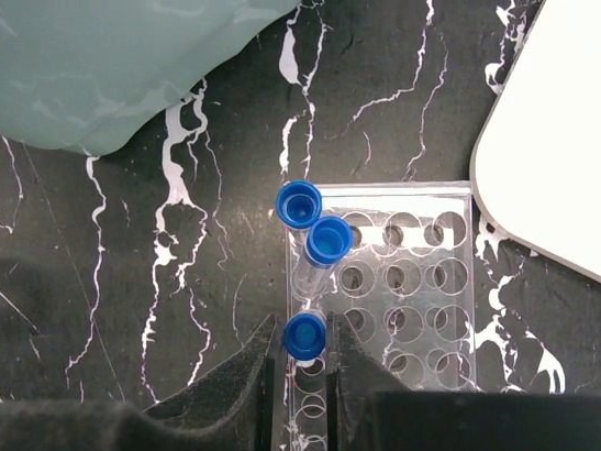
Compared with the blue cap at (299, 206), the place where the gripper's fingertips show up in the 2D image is lower.
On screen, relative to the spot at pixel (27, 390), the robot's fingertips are higher.
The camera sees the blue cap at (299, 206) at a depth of 14 cm.
